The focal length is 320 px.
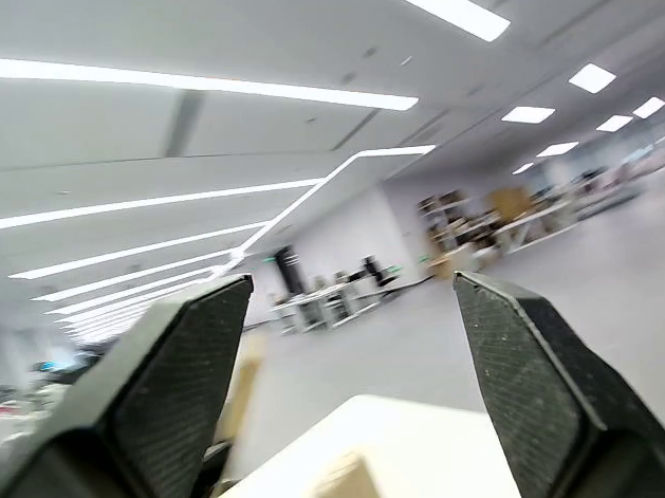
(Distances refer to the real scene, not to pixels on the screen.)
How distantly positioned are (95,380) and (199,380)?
0.02 m

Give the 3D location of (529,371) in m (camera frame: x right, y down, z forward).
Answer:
(0.039, 0.024, 0.061)

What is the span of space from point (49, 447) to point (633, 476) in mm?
85

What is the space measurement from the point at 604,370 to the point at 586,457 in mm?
15

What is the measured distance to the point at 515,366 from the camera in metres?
0.07

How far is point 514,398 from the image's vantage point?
6.7 centimetres

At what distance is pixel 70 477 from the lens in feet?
0.15

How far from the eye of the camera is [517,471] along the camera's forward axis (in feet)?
0.22

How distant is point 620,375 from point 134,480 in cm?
8.6

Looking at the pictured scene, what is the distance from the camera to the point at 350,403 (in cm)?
78.8

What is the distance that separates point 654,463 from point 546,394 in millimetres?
18

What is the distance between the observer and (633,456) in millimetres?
43

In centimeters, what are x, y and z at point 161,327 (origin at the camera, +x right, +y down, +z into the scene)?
(-3.4, 1.6, 6.5)

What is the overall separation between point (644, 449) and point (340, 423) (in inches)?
29.99

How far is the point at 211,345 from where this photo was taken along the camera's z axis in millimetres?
77

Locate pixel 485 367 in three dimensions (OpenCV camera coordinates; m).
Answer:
(0.039, 0.031, 0.080)

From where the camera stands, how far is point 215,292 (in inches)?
3.15

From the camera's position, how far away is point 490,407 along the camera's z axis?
0.08 meters
